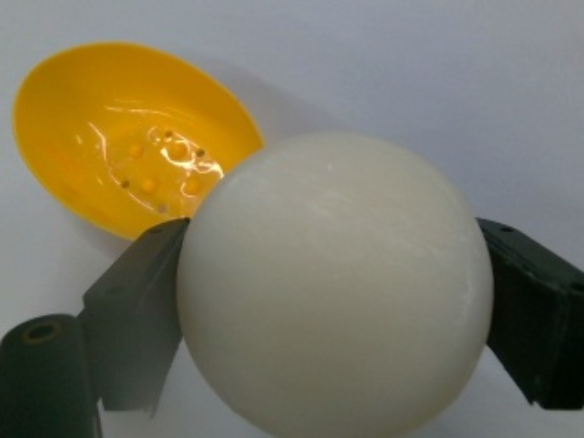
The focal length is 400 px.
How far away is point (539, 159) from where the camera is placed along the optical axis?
0.190 metres

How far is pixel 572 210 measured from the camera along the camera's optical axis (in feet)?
0.594

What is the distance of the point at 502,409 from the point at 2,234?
26.1cm

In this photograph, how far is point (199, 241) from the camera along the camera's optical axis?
3.15 inches

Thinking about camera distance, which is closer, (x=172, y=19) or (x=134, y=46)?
(x=134, y=46)

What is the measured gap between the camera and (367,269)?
0.071 metres

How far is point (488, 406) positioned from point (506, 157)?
11.4 centimetres

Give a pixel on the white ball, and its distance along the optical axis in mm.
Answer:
[334,283], 71 mm

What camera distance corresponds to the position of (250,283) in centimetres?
7.4

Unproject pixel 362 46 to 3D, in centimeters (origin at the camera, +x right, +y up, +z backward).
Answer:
(4.0, 9.7, -22.3)

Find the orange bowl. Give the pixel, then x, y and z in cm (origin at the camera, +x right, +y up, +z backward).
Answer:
[125, 156], at (-8.0, 3.0, -19.0)

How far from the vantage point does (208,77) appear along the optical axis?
0.172m

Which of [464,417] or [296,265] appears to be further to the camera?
[464,417]

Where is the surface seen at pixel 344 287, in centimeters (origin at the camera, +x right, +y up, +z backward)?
(0.9, -1.2, -7.1)

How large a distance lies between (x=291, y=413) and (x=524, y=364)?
0.149 feet

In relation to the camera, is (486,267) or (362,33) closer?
(486,267)

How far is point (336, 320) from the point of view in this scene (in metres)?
0.071

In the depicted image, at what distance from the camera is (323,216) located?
0.242ft
